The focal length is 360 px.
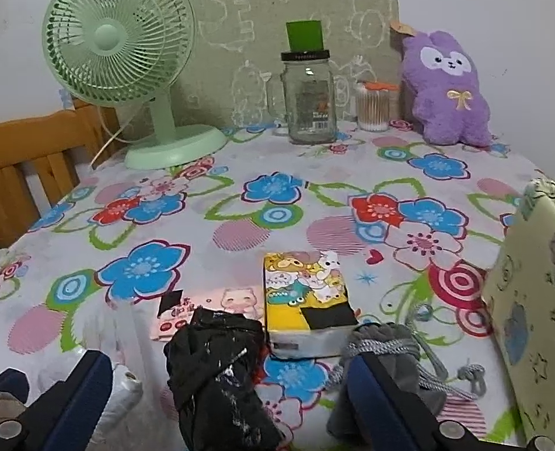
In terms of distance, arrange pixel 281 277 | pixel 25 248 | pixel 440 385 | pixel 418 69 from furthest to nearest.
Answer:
pixel 418 69 > pixel 25 248 > pixel 281 277 > pixel 440 385

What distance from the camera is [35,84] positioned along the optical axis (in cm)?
60.8

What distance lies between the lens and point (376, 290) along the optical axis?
0.807ft

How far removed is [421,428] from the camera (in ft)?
0.242

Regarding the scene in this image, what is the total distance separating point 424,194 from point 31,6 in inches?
31.45

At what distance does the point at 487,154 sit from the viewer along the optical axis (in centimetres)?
47.0

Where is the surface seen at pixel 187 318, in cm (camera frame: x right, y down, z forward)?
(-5.8, 6.1, 22.4)

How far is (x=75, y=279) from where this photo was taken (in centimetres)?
28.4

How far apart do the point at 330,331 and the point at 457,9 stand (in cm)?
64.9

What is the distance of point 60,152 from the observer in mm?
665

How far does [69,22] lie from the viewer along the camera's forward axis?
36.1cm

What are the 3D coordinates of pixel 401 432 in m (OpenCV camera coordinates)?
(0.033, 0.050, 0.076)

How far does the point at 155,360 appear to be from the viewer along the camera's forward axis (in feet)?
0.670

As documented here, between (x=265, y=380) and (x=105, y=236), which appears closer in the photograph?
(x=265, y=380)

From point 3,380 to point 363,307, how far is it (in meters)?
0.214

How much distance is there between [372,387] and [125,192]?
0.431 metres

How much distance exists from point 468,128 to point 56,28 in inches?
23.90

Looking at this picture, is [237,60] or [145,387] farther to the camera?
[237,60]

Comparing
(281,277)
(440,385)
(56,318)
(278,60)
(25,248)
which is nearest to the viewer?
(440,385)

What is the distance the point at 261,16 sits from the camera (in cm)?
56.2

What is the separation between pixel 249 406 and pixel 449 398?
111 mm

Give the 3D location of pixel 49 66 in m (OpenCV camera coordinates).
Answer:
(-0.312, -0.238, 0.402)

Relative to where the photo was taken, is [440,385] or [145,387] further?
[145,387]
